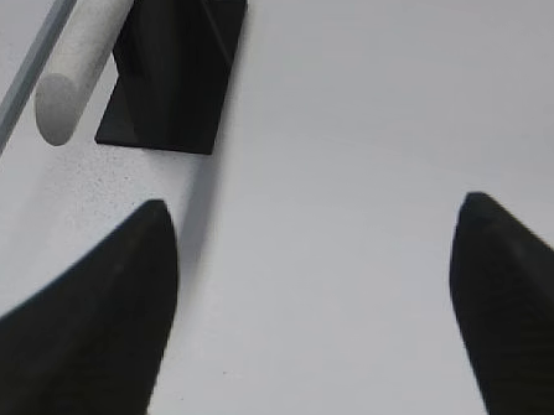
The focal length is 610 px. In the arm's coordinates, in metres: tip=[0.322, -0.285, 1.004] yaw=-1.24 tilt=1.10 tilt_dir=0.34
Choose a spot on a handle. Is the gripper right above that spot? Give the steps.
Handle: at (93, 36)
Spot straight below the gripper: below the image
Gap right in the image ~ -0.098 m
Gap up in the image ~ 0.144 m
Image right, in the arm's axes = (cos(yaw), sin(yaw)) = (cos(-1.24), sin(-1.24)) = (0.325, -0.946)
Image up, in the arm's axes = (-sin(yaw), cos(yaw)) = (0.946, 0.325)
Move = gap right * image right + gap up * image up = -0.098 * (0.325, -0.946) + 0.144 * (0.946, 0.325) = (0.104, 0.140) m
Target = tip + move = (0.322, -0.285) + (0.104, 0.140) = (0.426, -0.145) m
Length of the move = sqrt(0.104**2 + 0.140**2) = 0.174 m
Lined up (within 0.02 m)? 0.174 >= 0.02, so no
